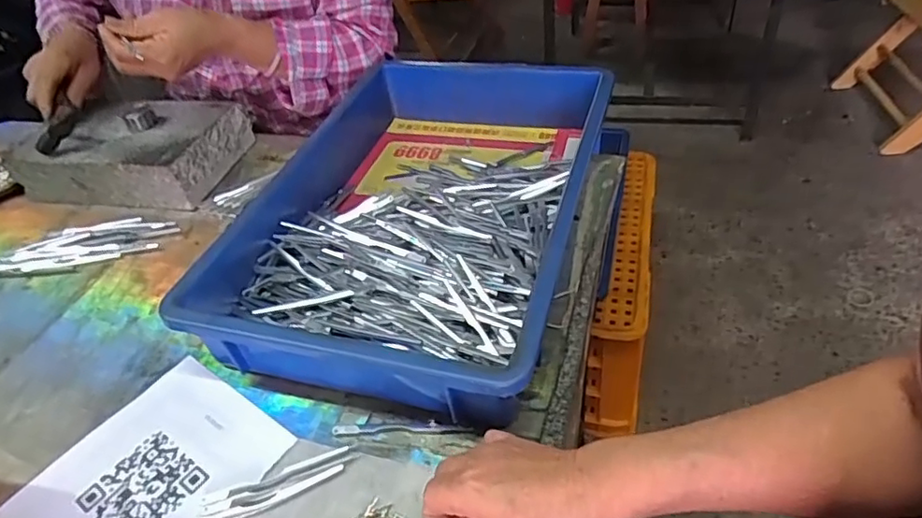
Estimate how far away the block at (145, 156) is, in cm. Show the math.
Edge pixels: (3, 154), (244, 154)
Actual size ~ 29.5 cm
Size in the image = 244 - 3 = 241 px
Focal length ~ 610 px
Depth = focal length * actual size / size in the image = 610 * 29.5 / 241 = 74.7 cm
